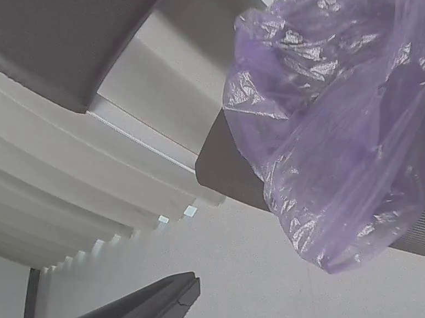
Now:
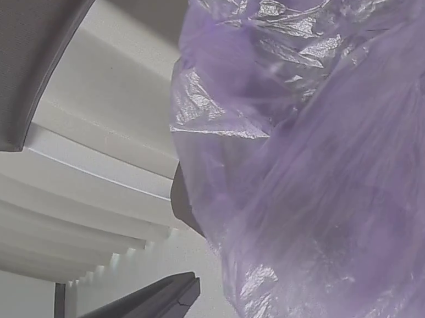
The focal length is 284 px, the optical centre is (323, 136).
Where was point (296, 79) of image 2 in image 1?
[306, 86]
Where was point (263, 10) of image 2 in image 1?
[287, 38]
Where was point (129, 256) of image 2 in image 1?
[113, 244]
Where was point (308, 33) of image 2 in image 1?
[316, 57]
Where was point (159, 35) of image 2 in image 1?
[194, 45]
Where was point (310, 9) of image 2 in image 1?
[320, 41]
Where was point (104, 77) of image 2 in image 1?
[138, 71]
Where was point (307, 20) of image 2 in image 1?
[317, 49]
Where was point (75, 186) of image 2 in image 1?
[84, 166]
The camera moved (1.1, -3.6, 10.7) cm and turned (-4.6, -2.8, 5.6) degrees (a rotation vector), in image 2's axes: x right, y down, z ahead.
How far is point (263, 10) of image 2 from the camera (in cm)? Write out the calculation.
Match in image 1: (287, 38)
Lens distortion: too large to triangulate
Depth by eye ≈ 23.5 cm
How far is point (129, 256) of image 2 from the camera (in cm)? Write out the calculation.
Match in image 1: (113, 244)
Lens distortion: too large to triangulate
Depth by eye ≈ 111.8 cm
